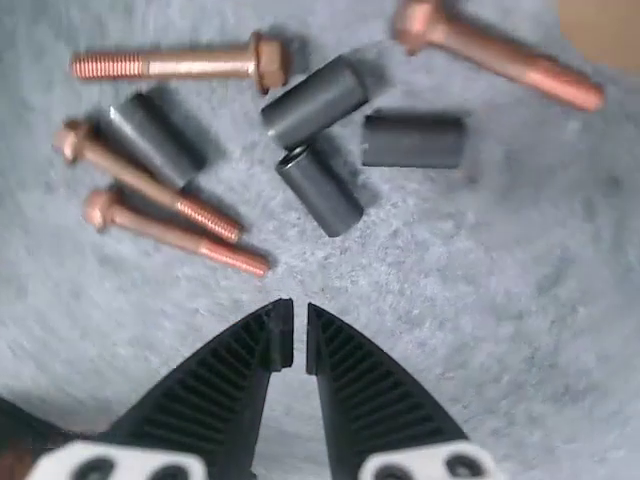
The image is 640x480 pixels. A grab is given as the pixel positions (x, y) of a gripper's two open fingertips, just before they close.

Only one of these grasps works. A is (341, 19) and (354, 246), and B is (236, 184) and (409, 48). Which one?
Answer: A

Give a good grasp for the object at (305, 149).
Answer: [[238, 187], [366, 8]]

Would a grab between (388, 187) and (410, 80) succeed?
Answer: Yes

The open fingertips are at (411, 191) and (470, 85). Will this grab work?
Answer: Yes

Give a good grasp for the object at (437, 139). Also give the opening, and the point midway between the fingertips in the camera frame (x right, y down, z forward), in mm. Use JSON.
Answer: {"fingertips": [[399, 186], [418, 82]], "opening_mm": 38, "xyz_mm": [33, -34, 163]}

